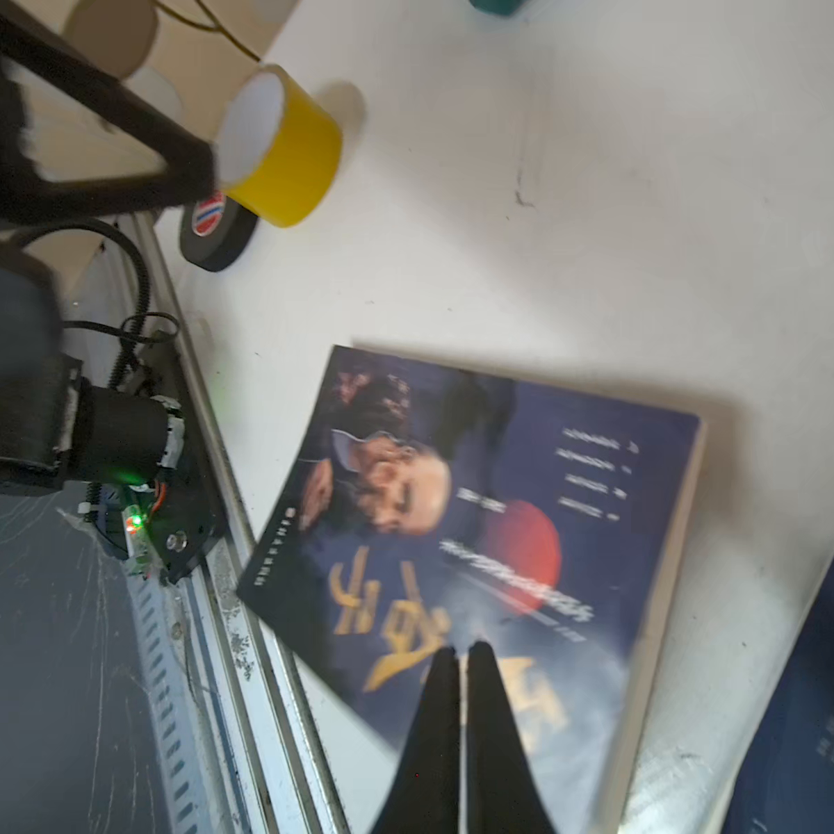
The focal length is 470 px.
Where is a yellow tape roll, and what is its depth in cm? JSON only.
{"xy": [282, 140], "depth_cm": 31.3}
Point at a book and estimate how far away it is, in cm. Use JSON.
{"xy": [481, 508], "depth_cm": 20.0}
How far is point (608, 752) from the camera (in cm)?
15.9
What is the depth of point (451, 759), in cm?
6.6
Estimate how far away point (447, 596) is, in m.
0.200
